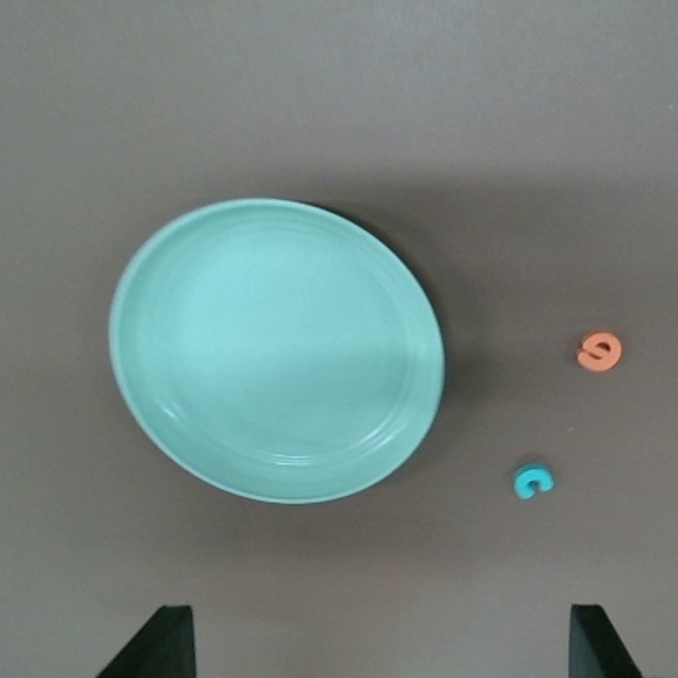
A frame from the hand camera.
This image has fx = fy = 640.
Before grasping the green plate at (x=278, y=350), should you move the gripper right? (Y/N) N
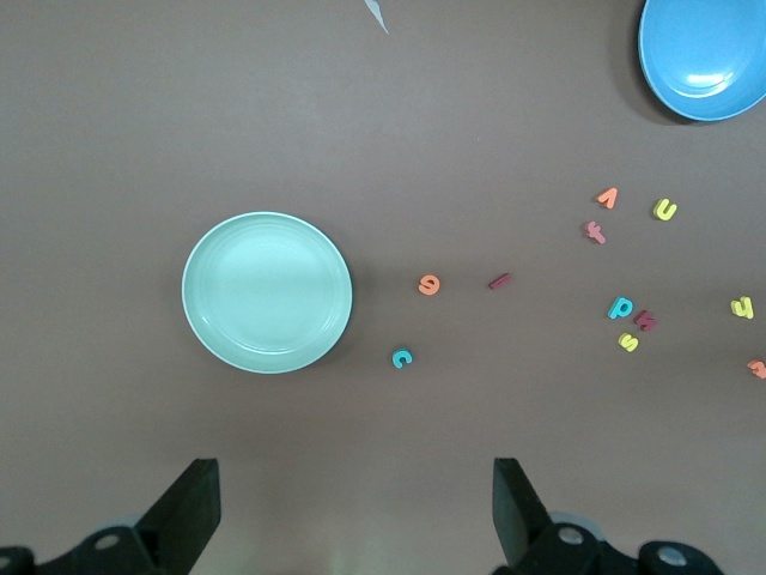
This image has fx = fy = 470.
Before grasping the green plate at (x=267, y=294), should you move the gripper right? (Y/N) N
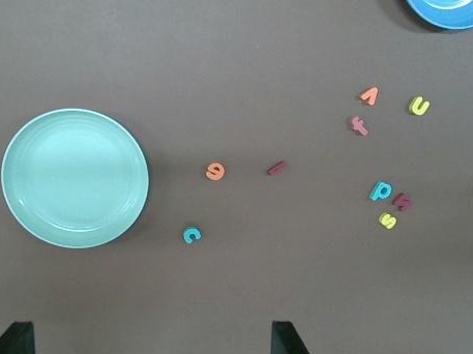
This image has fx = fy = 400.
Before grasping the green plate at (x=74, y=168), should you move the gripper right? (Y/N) N
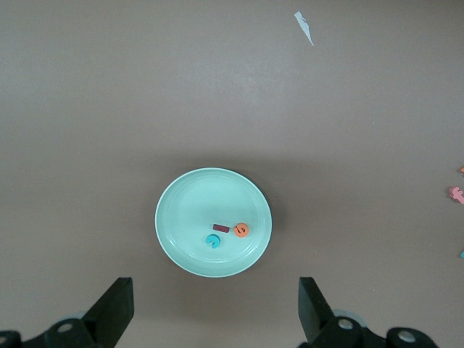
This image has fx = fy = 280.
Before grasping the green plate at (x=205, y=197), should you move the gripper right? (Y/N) N
